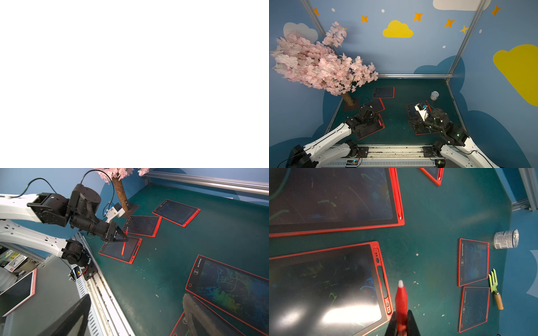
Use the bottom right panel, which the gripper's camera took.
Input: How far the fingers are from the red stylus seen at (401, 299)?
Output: Approx. 2.4 cm.
